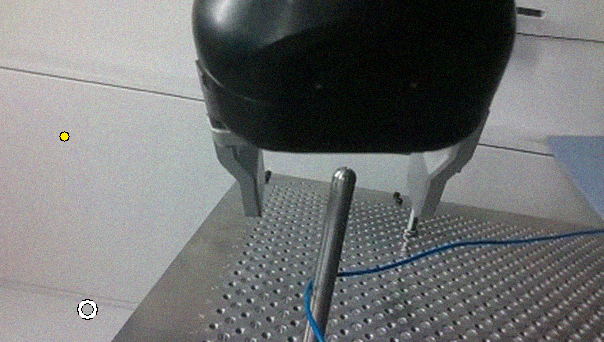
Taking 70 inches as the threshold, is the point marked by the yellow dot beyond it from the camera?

No.

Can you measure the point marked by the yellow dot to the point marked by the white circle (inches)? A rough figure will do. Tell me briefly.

About 21 inches.

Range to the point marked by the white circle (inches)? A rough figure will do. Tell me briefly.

I'd estimate 53 inches.

